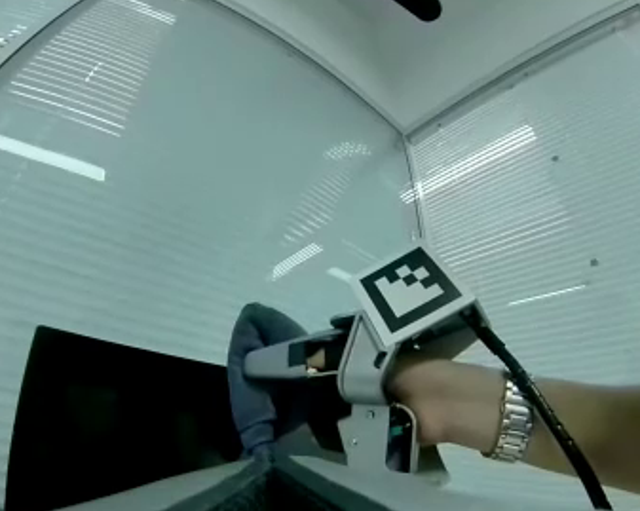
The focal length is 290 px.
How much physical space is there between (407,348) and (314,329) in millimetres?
411

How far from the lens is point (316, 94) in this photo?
3.227 ft

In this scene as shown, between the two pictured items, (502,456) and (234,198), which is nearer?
(502,456)

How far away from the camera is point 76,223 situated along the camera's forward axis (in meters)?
0.347

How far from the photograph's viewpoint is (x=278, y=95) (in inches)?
32.48

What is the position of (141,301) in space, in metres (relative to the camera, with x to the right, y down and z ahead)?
(-0.268, 0.061, 0.376)

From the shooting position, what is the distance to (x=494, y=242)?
35.51 inches

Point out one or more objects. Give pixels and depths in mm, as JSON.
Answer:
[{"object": "cloth", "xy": [255, 403], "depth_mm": 218}]

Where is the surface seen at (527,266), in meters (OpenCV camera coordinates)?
(0.617, 0.010, 0.795)

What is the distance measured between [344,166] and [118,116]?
636 millimetres

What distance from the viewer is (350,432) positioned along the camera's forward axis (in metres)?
0.173

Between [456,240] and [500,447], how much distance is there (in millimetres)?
950

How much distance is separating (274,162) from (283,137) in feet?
0.359

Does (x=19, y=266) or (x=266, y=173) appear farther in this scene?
(x=266, y=173)

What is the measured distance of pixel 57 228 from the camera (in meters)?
0.324

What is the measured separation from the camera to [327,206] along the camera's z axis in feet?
2.535

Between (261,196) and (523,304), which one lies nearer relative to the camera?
(261,196)

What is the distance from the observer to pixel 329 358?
0.675ft
